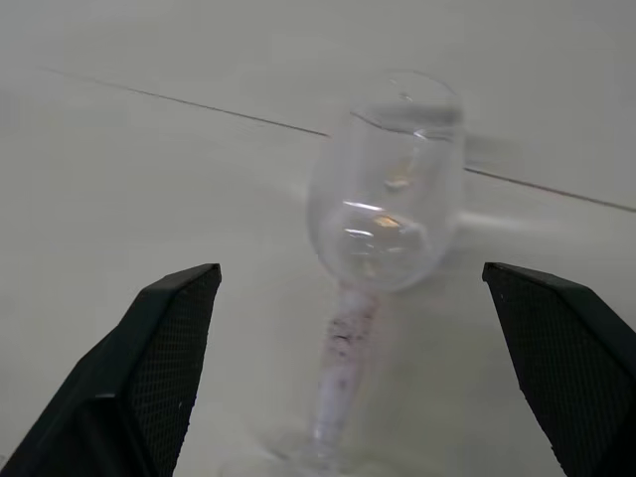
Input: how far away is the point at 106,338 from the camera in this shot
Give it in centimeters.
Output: 6.4 centimeters
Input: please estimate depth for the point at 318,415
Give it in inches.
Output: 6.8 inches
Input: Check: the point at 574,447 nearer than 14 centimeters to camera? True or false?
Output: true
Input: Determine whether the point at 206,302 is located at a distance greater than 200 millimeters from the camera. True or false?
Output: false
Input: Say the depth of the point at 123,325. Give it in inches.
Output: 2.6 inches
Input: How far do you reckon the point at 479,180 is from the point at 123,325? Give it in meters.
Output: 0.195 meters
